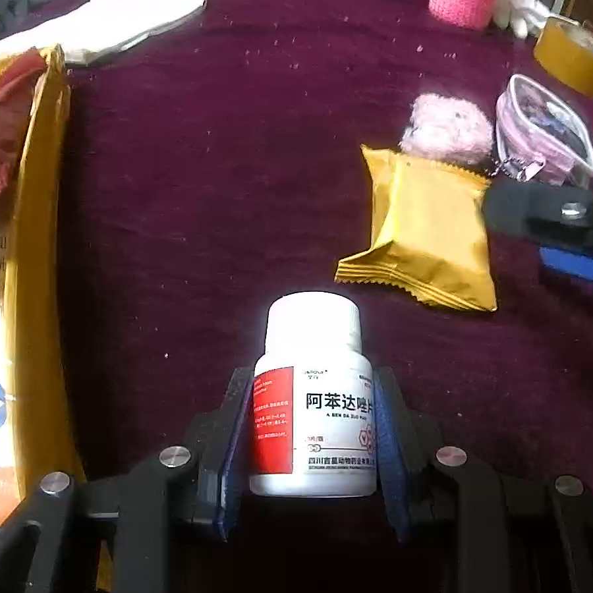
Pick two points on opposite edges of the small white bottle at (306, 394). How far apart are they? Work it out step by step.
Real size ~ 3.1 cm
Endpoints: (252, 394), (372, 394)
Size in pixels = 372 - 252 = 120 px
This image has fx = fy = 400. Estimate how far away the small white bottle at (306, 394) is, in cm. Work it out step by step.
Distance = focal length * real size / size in pixels = 400 * 3.1 / 120 = 10.3 cm
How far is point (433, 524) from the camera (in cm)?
6.4
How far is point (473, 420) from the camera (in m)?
0.124
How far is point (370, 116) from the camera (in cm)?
22.7
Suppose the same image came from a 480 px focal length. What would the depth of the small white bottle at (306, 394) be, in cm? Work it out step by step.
Distance = focal length * real size / size in pixels = 480 * 3.1 / 120 = 12.4 cm
